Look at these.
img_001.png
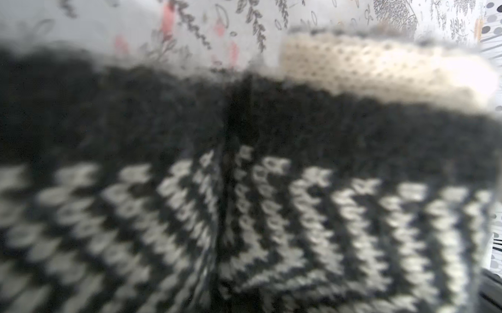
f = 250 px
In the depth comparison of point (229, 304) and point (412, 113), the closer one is point (412, 113).
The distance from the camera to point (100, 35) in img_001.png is 6.5 centimetres.
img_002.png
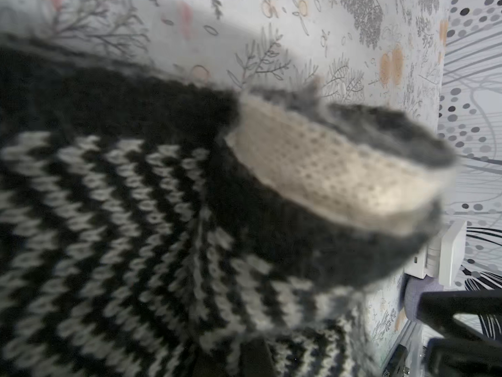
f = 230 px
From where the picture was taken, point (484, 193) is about 50.6 centimetres away.
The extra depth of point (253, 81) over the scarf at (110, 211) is 4.9 centimetres.
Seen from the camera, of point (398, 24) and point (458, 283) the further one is point (458, 283).
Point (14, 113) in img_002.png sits 5.0 centimetres from the camera.
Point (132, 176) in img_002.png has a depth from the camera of 6.6 centimetres.
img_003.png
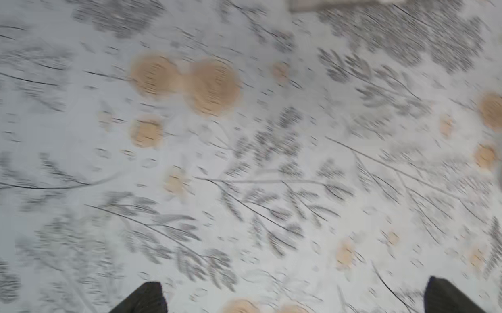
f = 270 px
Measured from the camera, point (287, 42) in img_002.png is 12.8 centimetres away.
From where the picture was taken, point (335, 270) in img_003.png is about 20.8 centimetres away.
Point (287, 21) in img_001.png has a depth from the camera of 12.0 centimetres.
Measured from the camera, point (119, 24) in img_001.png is 6.8 centimetres away.
